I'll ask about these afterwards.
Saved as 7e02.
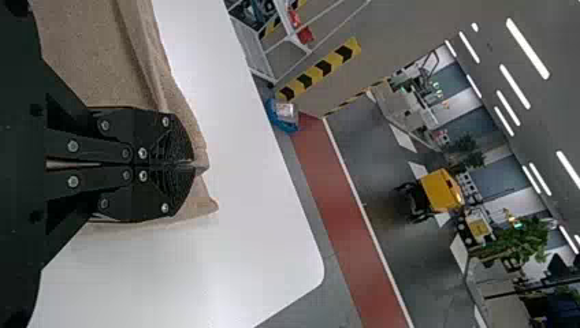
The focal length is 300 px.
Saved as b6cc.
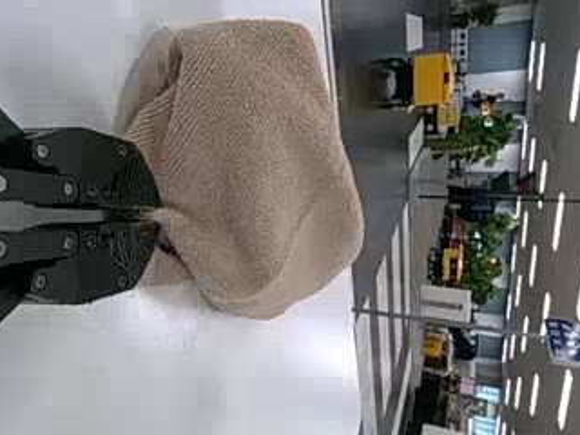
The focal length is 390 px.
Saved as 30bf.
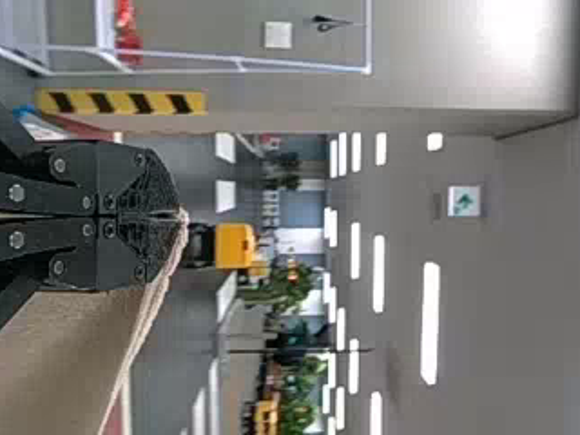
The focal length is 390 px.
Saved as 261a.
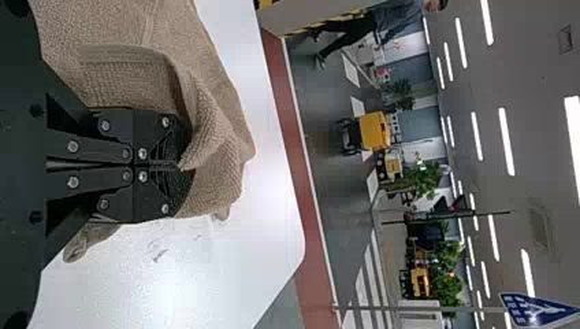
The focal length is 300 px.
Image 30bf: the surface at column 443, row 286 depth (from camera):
12.3 feet
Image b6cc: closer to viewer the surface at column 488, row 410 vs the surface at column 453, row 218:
the surface at column 488, row 410
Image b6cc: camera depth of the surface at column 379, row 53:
14.4 feet
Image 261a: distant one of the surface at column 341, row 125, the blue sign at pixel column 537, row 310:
the surface at column 341, row 125
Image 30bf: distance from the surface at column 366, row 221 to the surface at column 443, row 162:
12.8 feet
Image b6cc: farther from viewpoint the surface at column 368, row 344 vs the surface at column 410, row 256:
the surface at column 410, row 256
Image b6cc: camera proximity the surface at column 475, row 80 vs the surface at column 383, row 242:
the surface at column 383, row 242
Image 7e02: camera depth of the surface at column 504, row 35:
19.6 feet
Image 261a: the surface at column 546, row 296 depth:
15.9 feet
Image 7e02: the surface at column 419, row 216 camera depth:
14.7 feet
